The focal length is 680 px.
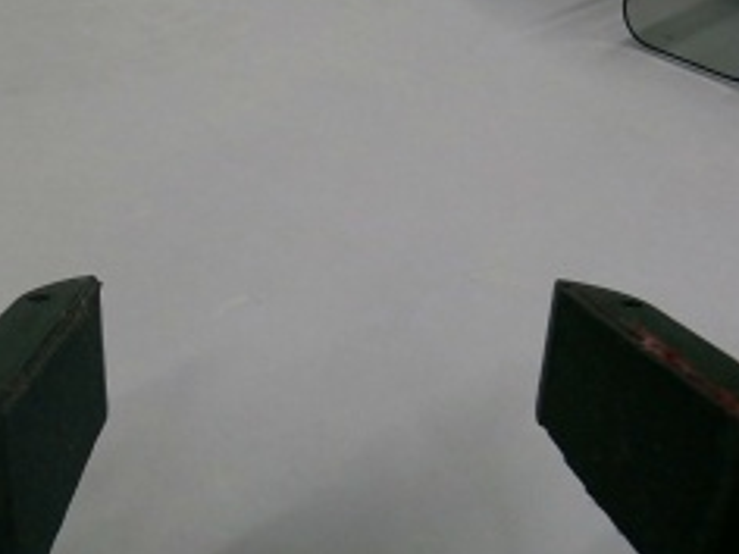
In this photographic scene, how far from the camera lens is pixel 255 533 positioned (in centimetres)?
12.1

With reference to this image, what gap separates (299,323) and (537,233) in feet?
0.233

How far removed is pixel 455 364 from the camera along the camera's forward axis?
0.507 ft

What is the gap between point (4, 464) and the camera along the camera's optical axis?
6.3 cm

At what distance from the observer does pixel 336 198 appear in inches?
7.60

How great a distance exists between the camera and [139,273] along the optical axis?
0.165 meters

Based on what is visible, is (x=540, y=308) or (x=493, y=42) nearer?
(x=540, y=308)

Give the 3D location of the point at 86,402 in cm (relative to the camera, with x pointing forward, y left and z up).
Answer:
(8.7, 3.8, -1.7)

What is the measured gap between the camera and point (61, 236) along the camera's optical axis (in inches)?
6.77

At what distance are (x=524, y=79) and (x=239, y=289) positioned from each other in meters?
0.139

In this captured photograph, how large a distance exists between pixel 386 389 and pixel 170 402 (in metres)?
0.046

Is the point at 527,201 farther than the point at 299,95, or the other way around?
the point at 299,95

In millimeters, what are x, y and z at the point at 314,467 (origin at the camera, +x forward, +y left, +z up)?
(132, 11, -37)

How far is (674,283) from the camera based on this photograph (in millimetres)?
180

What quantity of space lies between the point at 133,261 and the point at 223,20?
5.64 inches

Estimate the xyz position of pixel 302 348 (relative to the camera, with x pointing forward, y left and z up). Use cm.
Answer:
(15.3, 1.6, -1.6)

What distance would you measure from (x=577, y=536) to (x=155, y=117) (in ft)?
0.560

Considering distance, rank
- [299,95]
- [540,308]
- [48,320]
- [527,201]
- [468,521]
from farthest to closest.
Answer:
[299,95]
[527,201]
[540,308]
[468,521]
[48,320]

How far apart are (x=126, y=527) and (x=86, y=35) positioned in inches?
8.17

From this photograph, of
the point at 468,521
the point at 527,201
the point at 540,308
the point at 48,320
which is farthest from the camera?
the point at 527,201

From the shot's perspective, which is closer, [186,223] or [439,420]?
[439,420]

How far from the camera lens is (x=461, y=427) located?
5.61 inches

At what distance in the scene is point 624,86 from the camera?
0.250 metres
